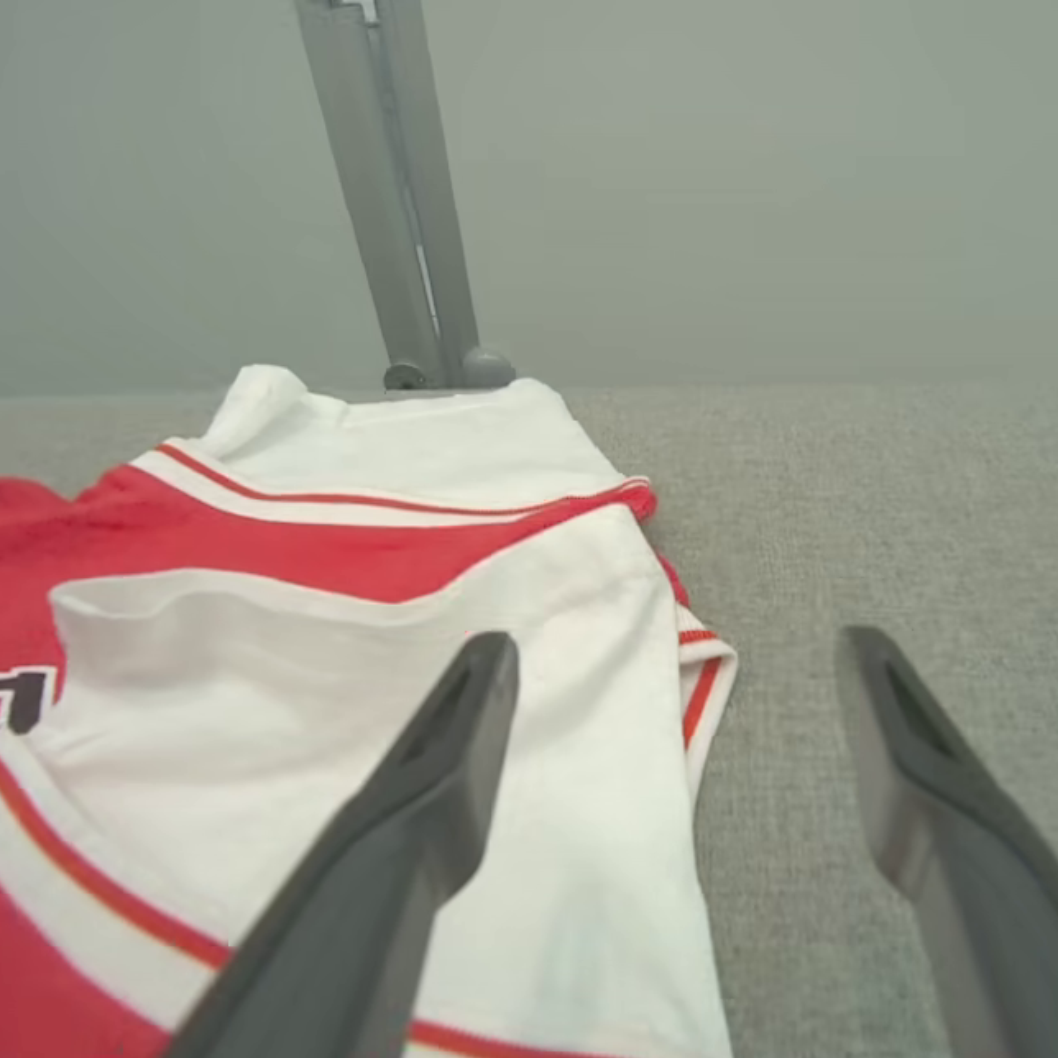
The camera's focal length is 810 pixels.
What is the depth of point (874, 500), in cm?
24.5
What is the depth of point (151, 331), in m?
0.579
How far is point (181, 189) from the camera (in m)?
0.513
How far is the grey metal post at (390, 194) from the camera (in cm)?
53.2
